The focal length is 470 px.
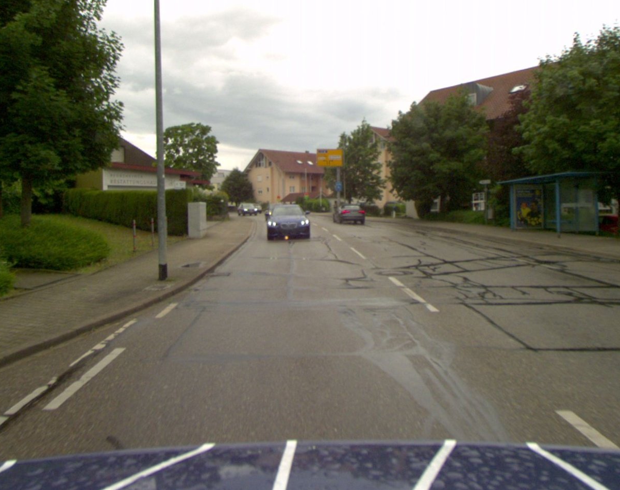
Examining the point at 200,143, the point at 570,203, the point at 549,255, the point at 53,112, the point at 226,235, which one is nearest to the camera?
the point at 53,112

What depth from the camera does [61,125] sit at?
34.0ft

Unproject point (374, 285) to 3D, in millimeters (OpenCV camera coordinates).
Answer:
(1377, 844, 10373)

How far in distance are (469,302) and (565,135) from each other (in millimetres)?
12060

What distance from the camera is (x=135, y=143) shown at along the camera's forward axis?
205 feet

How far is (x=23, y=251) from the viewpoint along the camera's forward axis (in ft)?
33.2

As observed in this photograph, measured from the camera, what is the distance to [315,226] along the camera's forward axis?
3470 cm

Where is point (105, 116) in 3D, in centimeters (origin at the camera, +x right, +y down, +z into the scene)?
(-503, -314, 1104)

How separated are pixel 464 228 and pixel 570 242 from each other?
10107 mm

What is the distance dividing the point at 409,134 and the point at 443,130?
278cm

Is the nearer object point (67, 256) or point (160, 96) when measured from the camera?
point (160, 96)

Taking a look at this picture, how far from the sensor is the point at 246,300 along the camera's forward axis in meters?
8.12

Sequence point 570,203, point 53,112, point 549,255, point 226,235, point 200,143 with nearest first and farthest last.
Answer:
1. point 53,112
2. point 549,255
3. point 570,203
4. point 226,235
5. point 200,143

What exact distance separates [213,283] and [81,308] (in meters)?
2.93

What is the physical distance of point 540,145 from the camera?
59.9 ft

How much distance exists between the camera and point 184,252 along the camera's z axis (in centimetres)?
1515

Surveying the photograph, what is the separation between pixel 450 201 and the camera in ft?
110

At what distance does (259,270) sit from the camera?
11612 mm

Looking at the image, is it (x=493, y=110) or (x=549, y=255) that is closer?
(x=549, y=255)

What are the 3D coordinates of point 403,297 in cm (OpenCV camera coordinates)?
(173, 96, 898)

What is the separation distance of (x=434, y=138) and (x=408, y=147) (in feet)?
6.67

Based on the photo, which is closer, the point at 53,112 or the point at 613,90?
the point at 53,112

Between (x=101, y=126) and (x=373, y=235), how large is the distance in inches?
684
